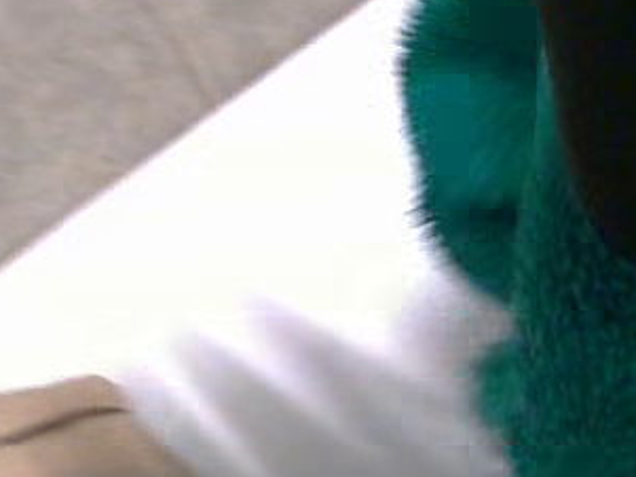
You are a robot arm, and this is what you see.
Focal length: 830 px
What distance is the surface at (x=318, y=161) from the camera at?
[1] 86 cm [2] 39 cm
[2] 39 cm

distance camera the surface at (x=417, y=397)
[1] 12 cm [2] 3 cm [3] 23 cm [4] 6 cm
[3] 23 cm

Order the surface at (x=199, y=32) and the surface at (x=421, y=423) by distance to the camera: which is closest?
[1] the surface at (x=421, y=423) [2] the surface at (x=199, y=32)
[1] the surface at (x=421, y=423)

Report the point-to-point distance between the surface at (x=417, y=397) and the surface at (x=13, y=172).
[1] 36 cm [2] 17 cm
[1] 36 cm

